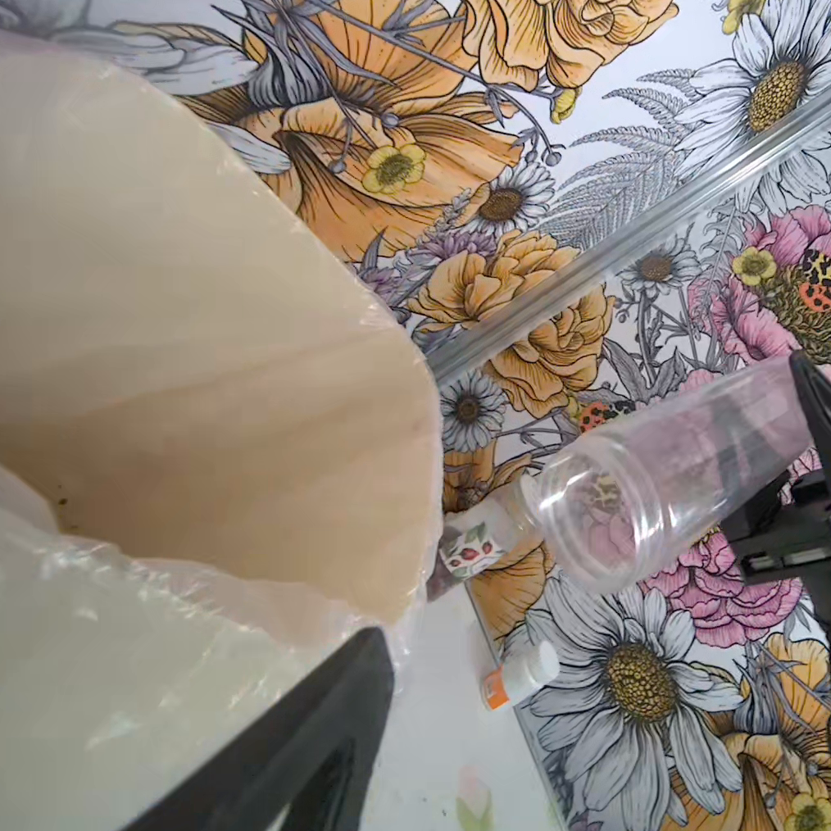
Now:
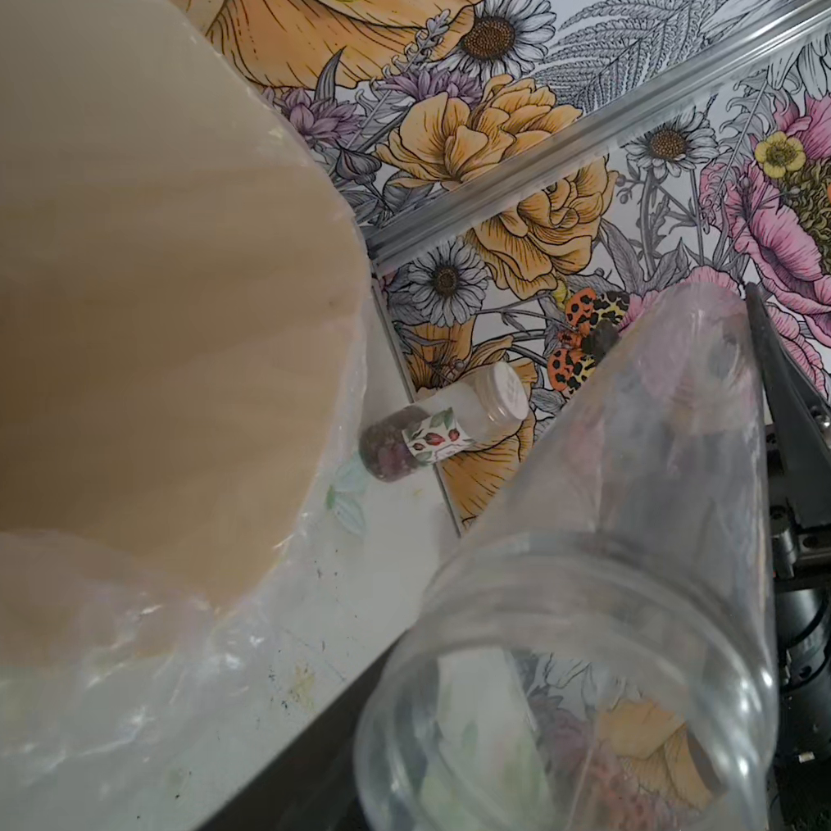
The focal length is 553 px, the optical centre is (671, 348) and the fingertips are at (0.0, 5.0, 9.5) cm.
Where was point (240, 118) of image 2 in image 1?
[349, 300]
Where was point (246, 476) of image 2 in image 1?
[380, 553]
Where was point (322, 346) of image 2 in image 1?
[416, 458]
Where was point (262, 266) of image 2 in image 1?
[361, 405]
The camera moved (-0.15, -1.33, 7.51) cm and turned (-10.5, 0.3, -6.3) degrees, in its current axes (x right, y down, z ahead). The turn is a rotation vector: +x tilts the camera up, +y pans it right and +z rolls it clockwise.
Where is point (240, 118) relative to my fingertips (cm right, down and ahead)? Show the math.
Same point in image 1: (349, 300)
Lens distortion: small
With the camera's turn undone = (349, 300) rotated by (10.5, -0.3, 6.3) degrees = (345, 157)
Disparity in x = 345 - 240 = 105 px
Pixels from centre = 345 - 671 = -326 px
Depth = (focal length * move right - pixels from centre * move ahead) / disparity = (553 * (-0.15) - (-326) * 7.51) / 105 = (-82.95 - (-2448.26)) / 105 = 2365.31 / 105 = 22.5 cm
Right of the camera: about -17.5 cm
Down from the camera: about -8.8 cm
From the fingertips = (right, down, depth) - fingertips = (-17.5, -8.8, 22.5) - (0.0, 5.0, 9.5) = (-17.5, -13.8, 13.0) cm
Between the fingers? no
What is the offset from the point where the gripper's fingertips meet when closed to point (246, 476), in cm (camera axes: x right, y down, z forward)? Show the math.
Same point in image 1: (380, 553)
Lens distortion: small
With the camera's turn undone = (380, 553) rotated by (10.5, -0.3, 6.3) degrees = (375, 413)
Disparity in x = 375 - 246 = 129 px
Pixels from centre = 375 - 671 = -296 px
Depth = (focal length * move right - pixels from centre * move ahead) / disparity = (553 * (-0.15) - (-296) * 7.51) / 129 = (-82.95 - (-2222.96)) / 129 = 2140.01 / 129 = 16.6 cm
Right of the camera: about -12.8 cm
Down from the camera: about 3.6 cm
From the fingertips = (right, down, depth) - fingertips = (-12.8, 3.6, 16.6) - (0.0, 5.0, 9.5) = (-12.8, -1.4, 7.1) cm
Between the fingers? no
